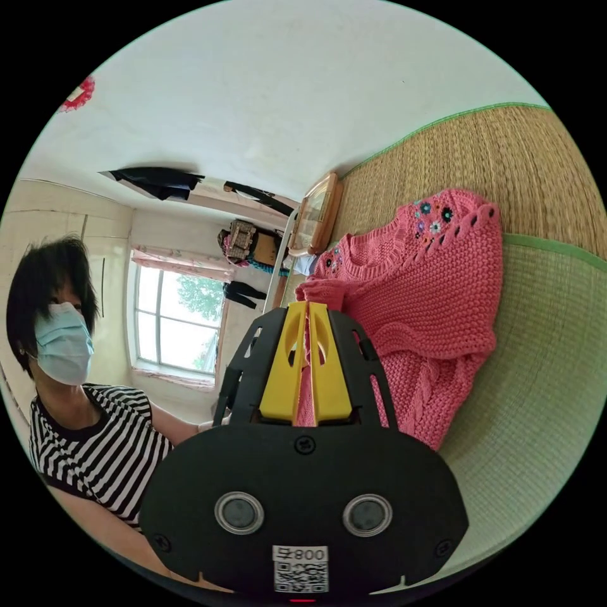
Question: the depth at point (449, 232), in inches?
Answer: It's 7.1 inches away.

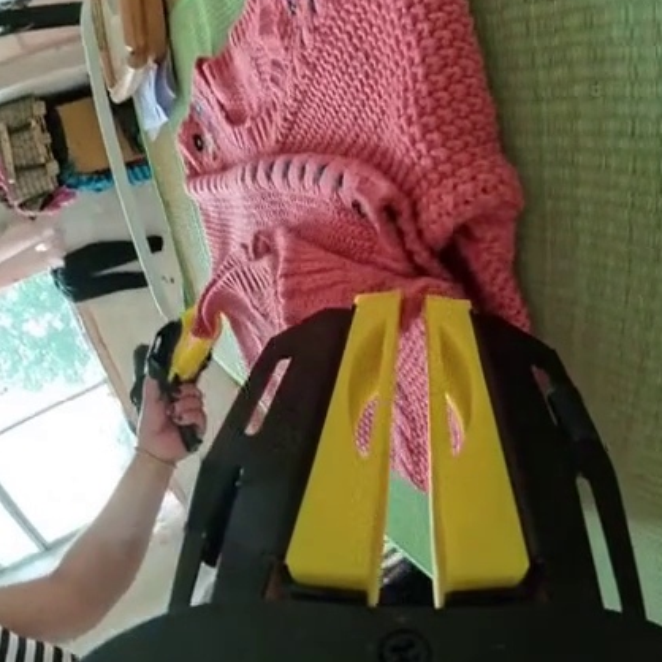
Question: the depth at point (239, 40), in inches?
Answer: It's 13.2 inches away.

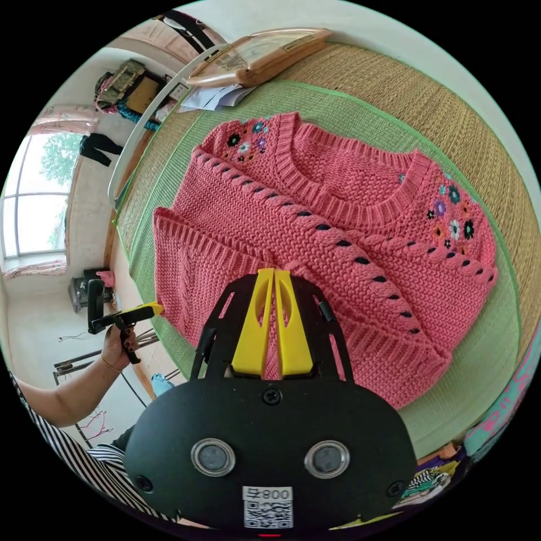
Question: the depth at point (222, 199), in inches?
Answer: It's 9.0 inches away.

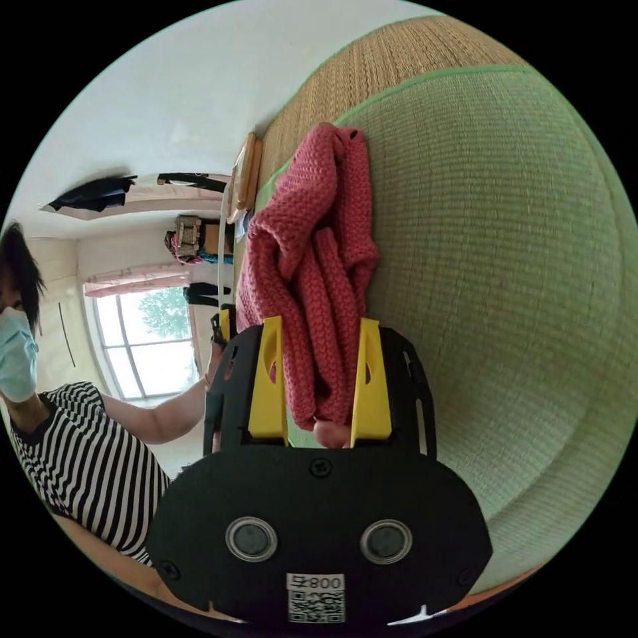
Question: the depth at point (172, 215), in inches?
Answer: It's 61.1 inches away.

